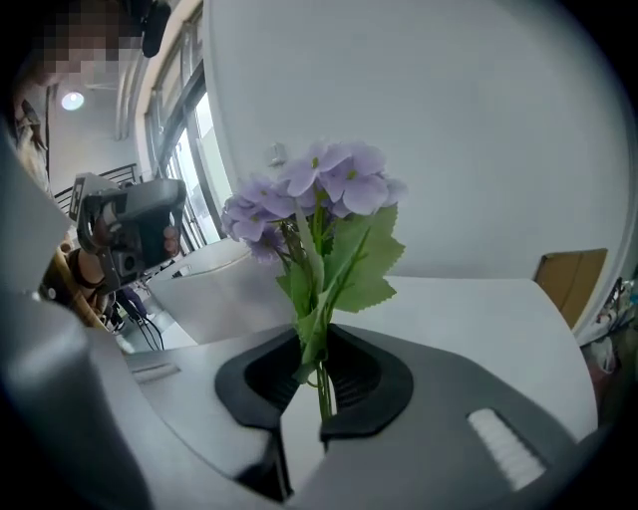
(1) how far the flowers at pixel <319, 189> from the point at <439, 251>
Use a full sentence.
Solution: The 3D distance between the flowers at pixel <319, 189> and the point at <439, 251> comes to 58.4 centimeters.
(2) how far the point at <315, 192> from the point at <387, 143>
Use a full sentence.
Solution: The 3D distance between the point at <315, 192> and the point at <387, 143> comes to 49.3 centimeters.
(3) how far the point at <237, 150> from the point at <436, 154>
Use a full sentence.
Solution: The 3D distance between the point at <237, 150> and the point at <436, 154> comes to 87.9 centimeters.
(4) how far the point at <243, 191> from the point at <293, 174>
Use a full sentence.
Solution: The 3D distance between the point at <243, 191> and the point at <293, 174> comes to 3.8 centimeters.
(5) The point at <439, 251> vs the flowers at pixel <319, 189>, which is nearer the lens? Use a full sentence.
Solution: Comparing how far the point at <439, 251> and the flowers at pixel <319, 189> are from the camera, the nearer is the flowers at pixel <319, 189>.
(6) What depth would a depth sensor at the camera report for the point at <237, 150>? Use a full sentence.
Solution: The range from the camera to the point at <237, 150> is 66.0 centimeters.
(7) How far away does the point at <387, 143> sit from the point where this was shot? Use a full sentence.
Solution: The point at <387, 143> has a depth from the camera of 40.6 centimeters.
